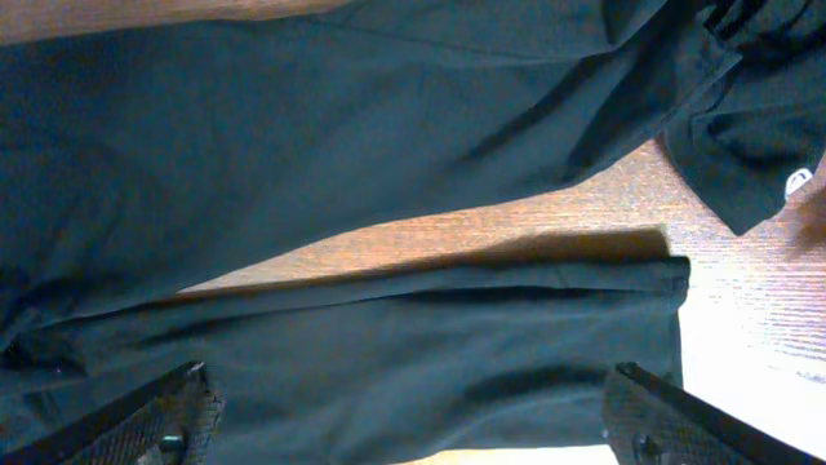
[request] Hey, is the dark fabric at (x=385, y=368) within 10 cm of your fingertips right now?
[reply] no
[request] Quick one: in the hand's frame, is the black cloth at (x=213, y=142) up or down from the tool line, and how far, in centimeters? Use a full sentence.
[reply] In the end effector frame, the vertical misalignment between the approach axis and the black cloth at (x=213, y=142) is 1.3 cm up.
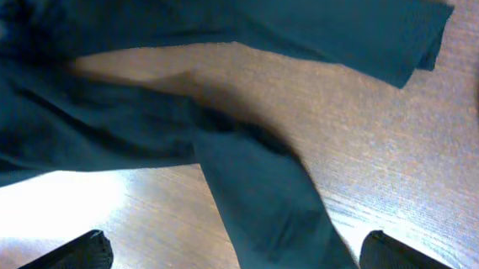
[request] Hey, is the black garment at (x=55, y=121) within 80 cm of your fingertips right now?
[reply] yes
